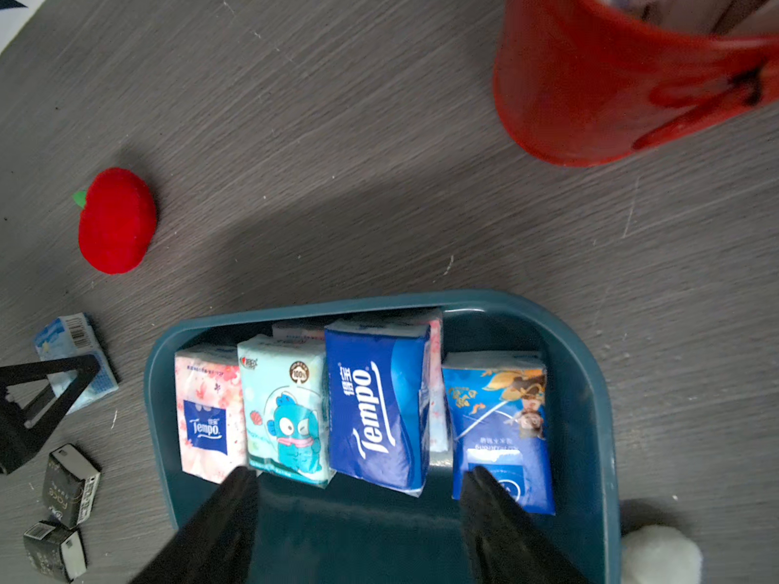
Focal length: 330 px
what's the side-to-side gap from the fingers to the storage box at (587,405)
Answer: right by 84 millimetres
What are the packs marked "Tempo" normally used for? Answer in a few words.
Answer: Wiping hands or blowing noses
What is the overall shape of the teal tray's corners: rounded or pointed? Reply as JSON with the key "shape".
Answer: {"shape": "rounded"}
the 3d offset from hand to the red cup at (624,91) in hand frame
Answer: right by 71 millimetres / up by 94 millimetres / forward by 44 millimetres
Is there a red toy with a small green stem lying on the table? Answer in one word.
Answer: Yes
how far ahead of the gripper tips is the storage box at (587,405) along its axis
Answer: about 34 millimetres
